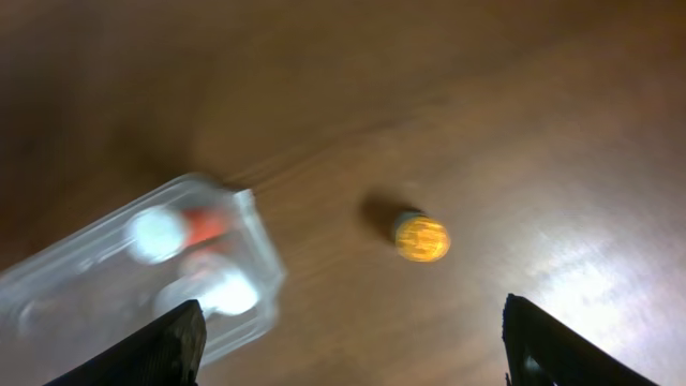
What's the distance from my viewpoint to the spot at pixel (167, 71)?
=> approx. 356 mm
The spot at pixel (263, 350) — depth?
=> approx. 360 mm
depth of the spot at pixel (27, 296)
=> approx. 375 mm
How far is the spot at pixel (322, 45) from the spot at pixel (263, 350)?
=> approx. 316 mm
Give me the range from the camera to the spot at pixel (370, 216).
=> approx. 347 mm
Compute the norm of the vector from the spot at pixel (167, 71) to the spot at pixel (496, 60).
=> approx. 329 mm
